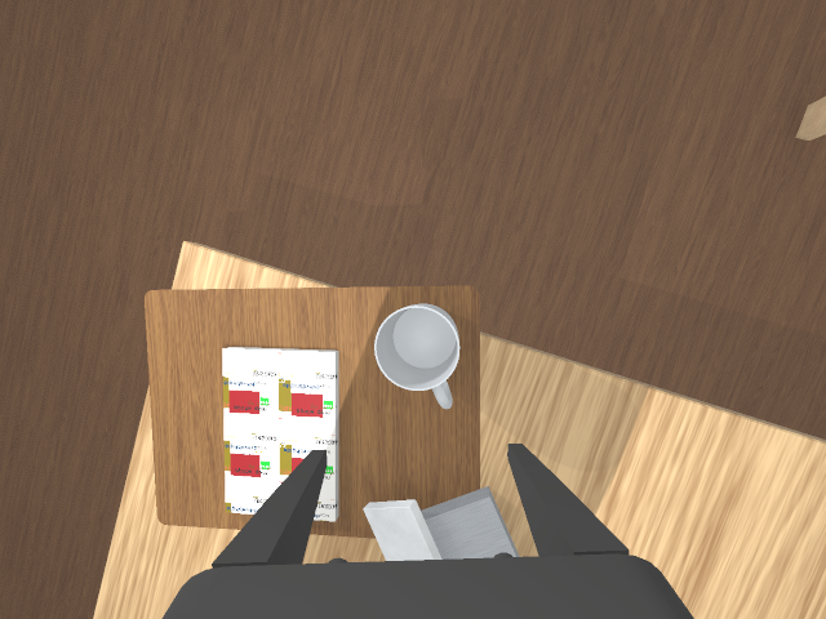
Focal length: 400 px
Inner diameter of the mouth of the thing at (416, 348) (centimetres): 7.6
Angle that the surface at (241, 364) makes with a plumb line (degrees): 90
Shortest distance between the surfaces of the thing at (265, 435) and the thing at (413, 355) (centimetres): 6.3
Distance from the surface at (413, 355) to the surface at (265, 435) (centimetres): 19.9
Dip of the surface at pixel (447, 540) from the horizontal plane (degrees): 0
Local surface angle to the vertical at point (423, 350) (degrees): 90
